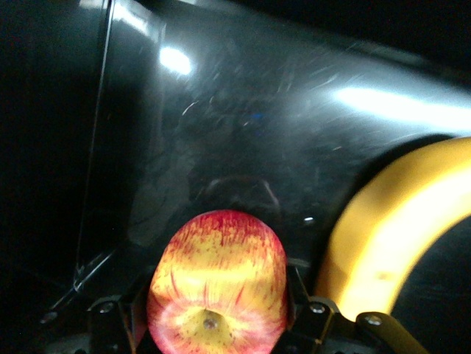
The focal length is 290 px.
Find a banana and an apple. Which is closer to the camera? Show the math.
Banana: pixel (417, 198), depth ≈ 13.7 cm
Apple: pixel (216, 300), depth ≈ 11.7 cm
Compare the depths: 11.7 < 13.7
Closer: apple
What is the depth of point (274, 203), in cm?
18.3
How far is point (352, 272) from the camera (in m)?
0.149
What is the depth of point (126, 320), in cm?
10.7
